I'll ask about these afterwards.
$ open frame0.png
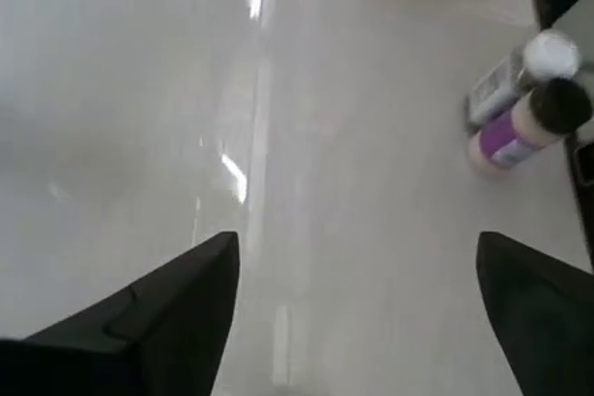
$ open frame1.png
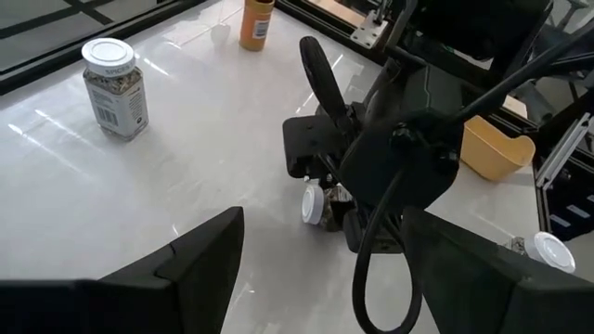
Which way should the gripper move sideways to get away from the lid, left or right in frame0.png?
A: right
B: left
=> B
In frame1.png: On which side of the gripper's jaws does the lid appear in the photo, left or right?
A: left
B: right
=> A
